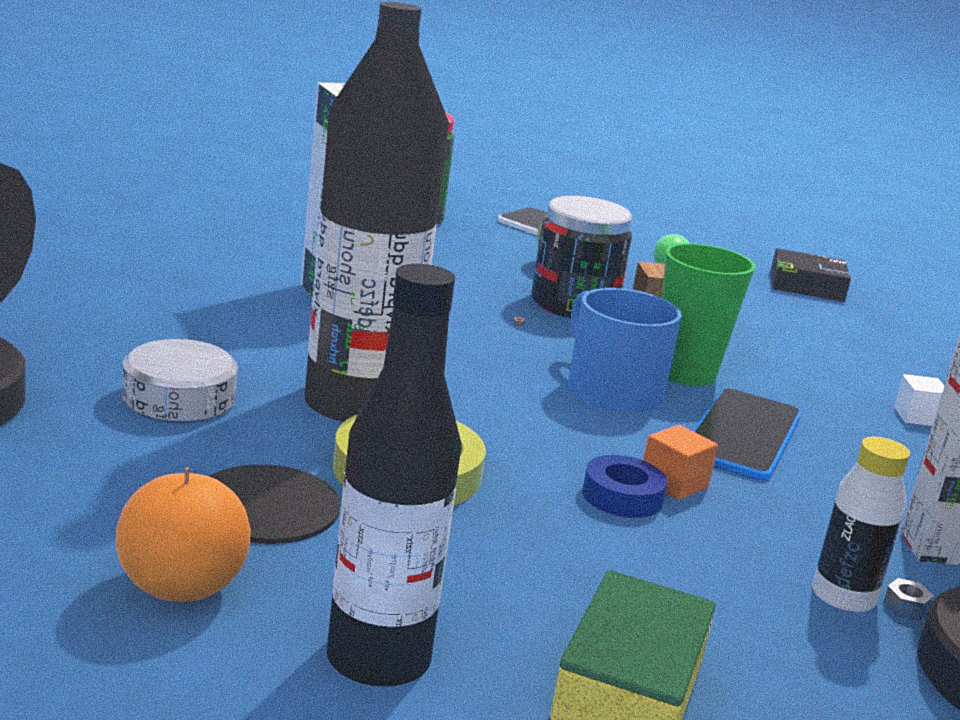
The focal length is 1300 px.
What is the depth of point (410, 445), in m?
0.658
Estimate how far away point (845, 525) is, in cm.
83.2
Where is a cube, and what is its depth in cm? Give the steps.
Pixel: (918, 399)
Opposite edges: (911, 422), (924, 377)
Span in the image = √((924 - 911)² + (422 - 377)²) = 47 px
Actual span ≈ 4.1 cm
Distance from the camera = focal length · actual span / span in the image = 1300 · 4.1 / 47 = 113.4 cm
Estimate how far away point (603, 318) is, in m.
1.065
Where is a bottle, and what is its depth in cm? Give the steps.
Pixel: (373, 209)
Opposite edges: (321, 207), (436, 217)
Span in the image = √((436 - 321)² + (217 - 207)²) = 115 px
Actual span ≈ 8.5 cm
Distance from the camera = focal length · actual span / span in the image = 1300 · 8.5 / 115 = 96.1 cm
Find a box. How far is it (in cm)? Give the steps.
Pixel: (810, 275)
Opposite edges: (771, 268), (849, 282)
Span in the image = √((849 - 771)² + (282 - 268)²) = 79 px
Actual span ≈ 8.5 cm
Distance from the camera = focal length · actual span / span in the image = 1300 · 8.5 / 79 = 139.9 cm
